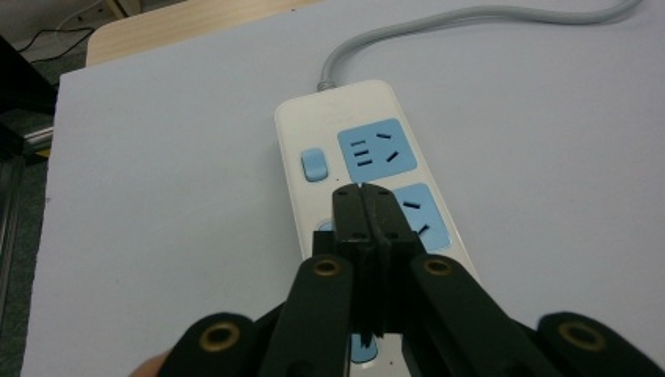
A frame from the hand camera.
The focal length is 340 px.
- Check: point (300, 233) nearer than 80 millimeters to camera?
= no
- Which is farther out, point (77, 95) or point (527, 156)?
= point (77, 95)
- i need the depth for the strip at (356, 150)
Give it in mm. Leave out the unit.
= 176
